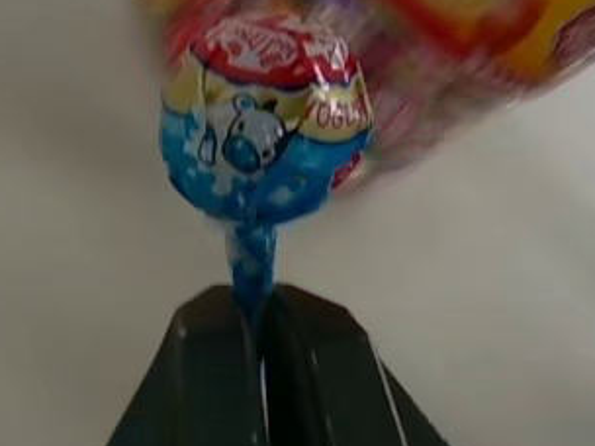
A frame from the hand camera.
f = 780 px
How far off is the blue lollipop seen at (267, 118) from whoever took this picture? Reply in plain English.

9.3 centimetres, roughly.

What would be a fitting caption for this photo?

A robot gripper holds a lollipop with a cartoon cow on its wrapper.

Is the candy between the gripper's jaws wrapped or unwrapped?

It is still wrapped.

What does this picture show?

Dark gripper jaws hold a lollipop in a blue, yellow and red wrapper with a cartoon cow, in front of a pale surface with blurry, colorful, shiny wrapping near the top.

